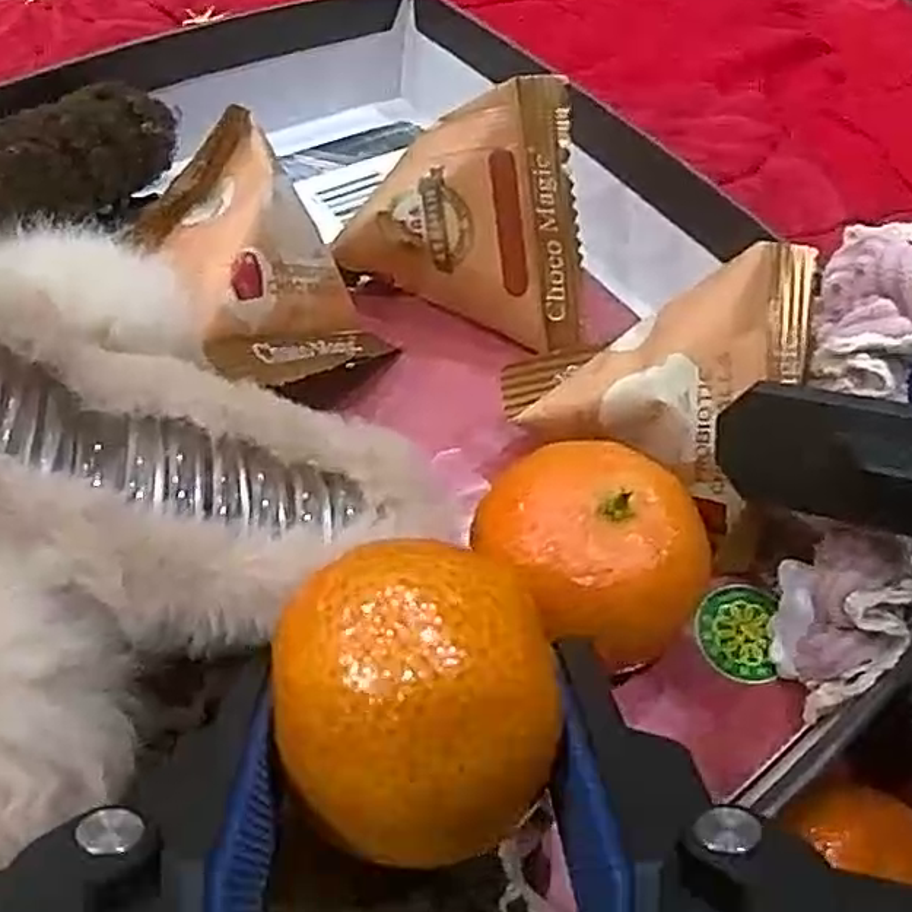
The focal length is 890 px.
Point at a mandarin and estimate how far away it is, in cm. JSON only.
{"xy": [415, 701], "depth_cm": 9.1}
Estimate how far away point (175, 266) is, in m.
0.14
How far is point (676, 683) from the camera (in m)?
0.14
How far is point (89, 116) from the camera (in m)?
0.18
